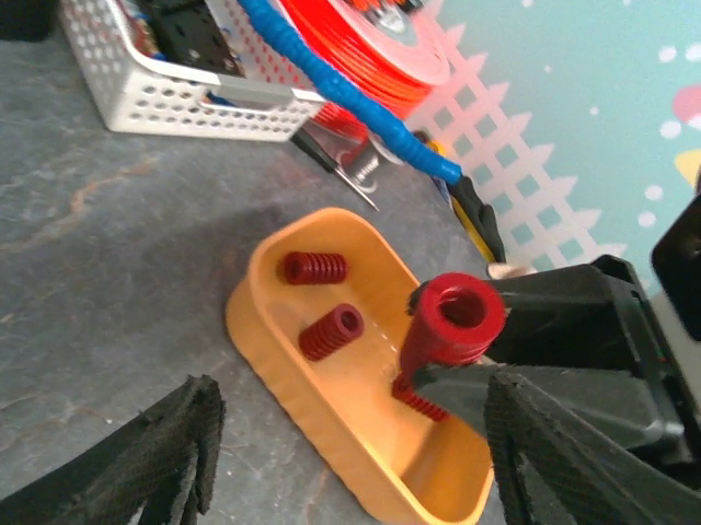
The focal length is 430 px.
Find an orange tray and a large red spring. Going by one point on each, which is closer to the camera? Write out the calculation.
Orange tray: at (412, 469), depth ≈ 36.2 cm
Large red spring: at (342, 325), depth ≈ 32.1 cm
Comparison: 32.1 < 36.2
Closer: large red spring
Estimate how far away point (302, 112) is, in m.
0.436
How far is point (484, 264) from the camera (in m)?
0.663
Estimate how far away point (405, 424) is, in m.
0.385
